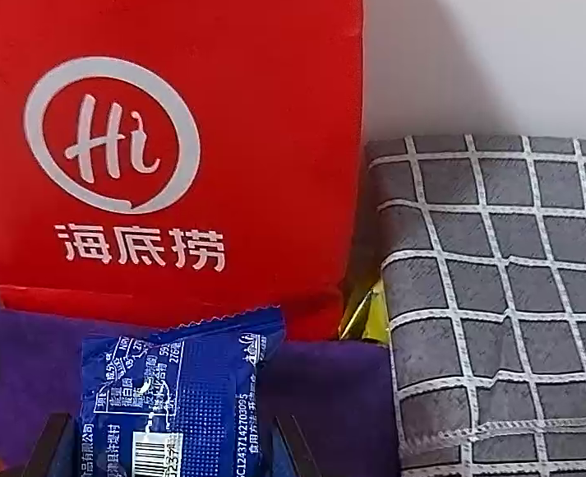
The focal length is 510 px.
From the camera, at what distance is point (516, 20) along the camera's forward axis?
0.991ft

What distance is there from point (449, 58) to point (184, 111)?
0.675 ft

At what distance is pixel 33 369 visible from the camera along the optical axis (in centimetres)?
28.5

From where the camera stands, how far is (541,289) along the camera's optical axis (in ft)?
0.92

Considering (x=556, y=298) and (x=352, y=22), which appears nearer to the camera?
(x=352, y=22)

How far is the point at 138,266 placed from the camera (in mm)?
270

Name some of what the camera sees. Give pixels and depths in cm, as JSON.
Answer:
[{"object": "folded grey checked cloth", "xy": [573, 298], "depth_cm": 27.9}, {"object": "blue snack packet", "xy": [179, 430], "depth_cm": 10.4}]

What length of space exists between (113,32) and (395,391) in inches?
8.41

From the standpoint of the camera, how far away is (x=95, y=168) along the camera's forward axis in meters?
0.23

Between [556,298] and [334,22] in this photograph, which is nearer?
[334,22]

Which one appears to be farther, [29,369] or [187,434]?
[29,369]

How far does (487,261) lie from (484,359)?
0.07 meters

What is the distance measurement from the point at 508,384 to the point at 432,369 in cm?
4.2

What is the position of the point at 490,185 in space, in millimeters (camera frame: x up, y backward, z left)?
(37, -322, -134)

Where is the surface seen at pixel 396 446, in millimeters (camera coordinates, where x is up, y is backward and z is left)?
(-107, -250, -59)

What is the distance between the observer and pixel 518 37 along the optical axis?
1.014 ft

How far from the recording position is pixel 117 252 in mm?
264

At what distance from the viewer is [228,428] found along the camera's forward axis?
0.346 feet
